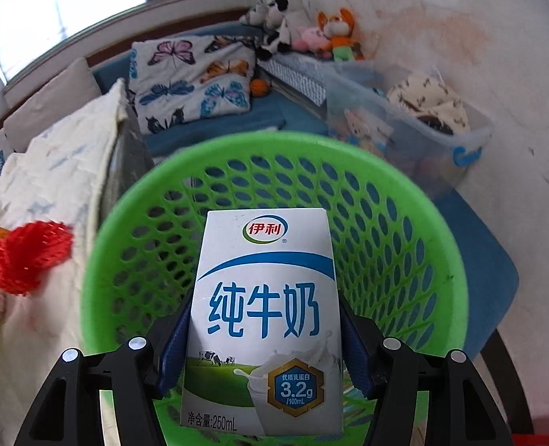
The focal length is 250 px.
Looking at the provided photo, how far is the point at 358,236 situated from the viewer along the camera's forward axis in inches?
9.82

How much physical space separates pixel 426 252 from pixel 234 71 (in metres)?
1.07

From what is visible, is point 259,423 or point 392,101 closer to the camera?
point 259,423

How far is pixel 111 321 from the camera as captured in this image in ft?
0.43

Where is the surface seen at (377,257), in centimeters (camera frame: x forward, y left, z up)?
(23.1, -10.4, -3.4)

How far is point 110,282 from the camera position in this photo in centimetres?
14.7

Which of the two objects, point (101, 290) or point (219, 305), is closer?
point (219, 305)

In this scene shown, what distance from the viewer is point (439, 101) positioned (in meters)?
0.42

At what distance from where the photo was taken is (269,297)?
97 mm

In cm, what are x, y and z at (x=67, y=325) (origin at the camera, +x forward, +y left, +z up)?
(11.9, 15.0, -7.4)

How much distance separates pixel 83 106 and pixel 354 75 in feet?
3.63

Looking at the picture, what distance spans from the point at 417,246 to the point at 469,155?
0.39m

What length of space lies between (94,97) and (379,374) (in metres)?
1.27

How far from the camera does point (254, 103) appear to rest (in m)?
0.95

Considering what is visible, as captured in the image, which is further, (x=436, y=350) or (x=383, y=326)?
(x=383, y=326)

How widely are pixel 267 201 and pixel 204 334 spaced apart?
0.20m

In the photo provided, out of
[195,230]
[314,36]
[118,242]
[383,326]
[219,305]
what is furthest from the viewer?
[314,36]

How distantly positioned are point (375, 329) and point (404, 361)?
2.1 cm

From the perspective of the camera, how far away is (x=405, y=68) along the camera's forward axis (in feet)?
1.93

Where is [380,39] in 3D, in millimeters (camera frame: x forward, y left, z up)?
(612, -372, 634)

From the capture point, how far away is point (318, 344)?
8.5 cm

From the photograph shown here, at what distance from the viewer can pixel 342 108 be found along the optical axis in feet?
1.94

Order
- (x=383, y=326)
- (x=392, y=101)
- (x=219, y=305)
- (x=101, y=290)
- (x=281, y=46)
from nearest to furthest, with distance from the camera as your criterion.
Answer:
(x=219, y=305) < (x=101, y=290) < (x=383, y=326) < (x=392, y=101) < (x=281, y=46)
